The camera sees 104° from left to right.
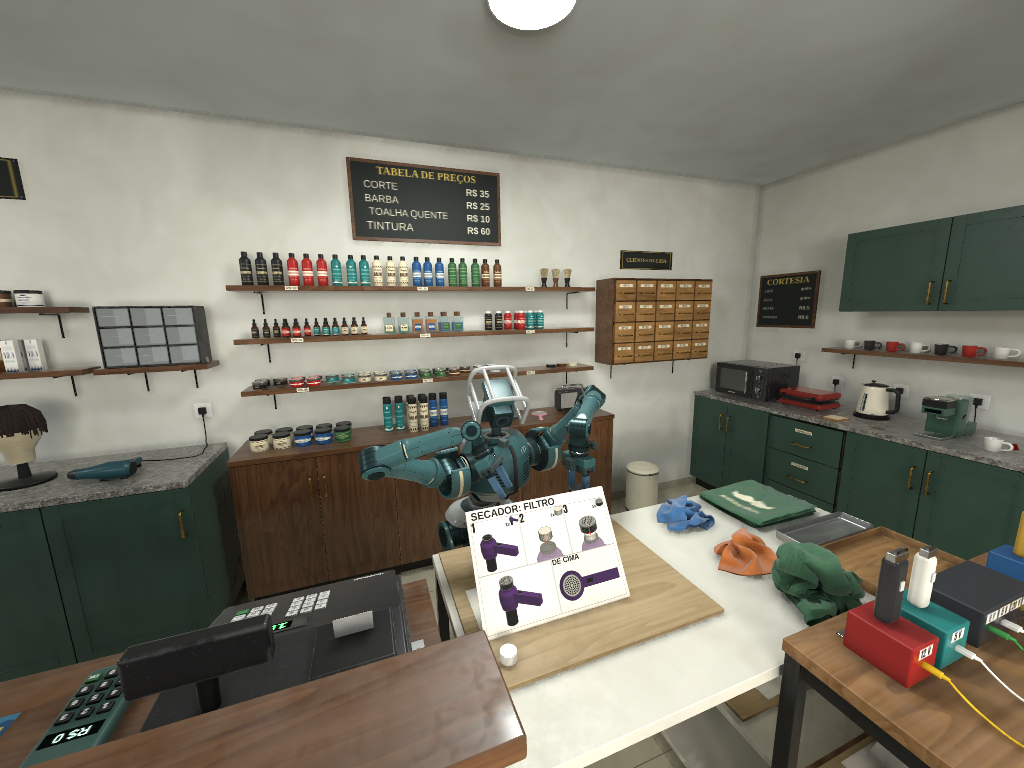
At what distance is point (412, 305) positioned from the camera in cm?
257.7

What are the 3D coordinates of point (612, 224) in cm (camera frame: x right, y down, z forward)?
(75.5, -119.8, 299.0)

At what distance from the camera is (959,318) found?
235.2 centimetres

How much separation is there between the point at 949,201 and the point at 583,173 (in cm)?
217.4

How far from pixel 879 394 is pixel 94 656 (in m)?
4.388

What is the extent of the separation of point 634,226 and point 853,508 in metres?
2.365

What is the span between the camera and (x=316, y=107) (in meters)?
2.007

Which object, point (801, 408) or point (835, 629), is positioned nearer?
point (835, 629)

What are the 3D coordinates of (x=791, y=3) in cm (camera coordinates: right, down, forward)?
(96.8, -131.8, 137.9)

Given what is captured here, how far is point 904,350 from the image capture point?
2.602m

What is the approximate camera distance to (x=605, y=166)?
2896 millimetres

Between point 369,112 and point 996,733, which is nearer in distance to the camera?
point 996,733

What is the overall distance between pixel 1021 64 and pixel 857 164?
102.5 cm

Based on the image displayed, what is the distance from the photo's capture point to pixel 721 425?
3.291 m

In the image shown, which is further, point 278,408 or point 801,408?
point 801,408

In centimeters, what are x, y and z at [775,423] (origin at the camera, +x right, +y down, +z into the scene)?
(188.9, 28.3, 285.4)

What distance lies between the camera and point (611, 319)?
9.415 feet

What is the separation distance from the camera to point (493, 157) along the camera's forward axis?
8.557ft

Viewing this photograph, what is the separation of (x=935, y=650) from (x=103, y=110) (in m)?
3.541

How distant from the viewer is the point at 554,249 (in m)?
2.859

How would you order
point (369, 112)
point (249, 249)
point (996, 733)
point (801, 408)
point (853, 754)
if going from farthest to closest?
point (801, 408) > point (249, 249) > point (369, 112) > point (853, 754) > point (996, 733)

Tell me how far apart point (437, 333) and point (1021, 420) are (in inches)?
129.09

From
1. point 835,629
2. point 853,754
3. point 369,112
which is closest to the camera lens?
point 835,629
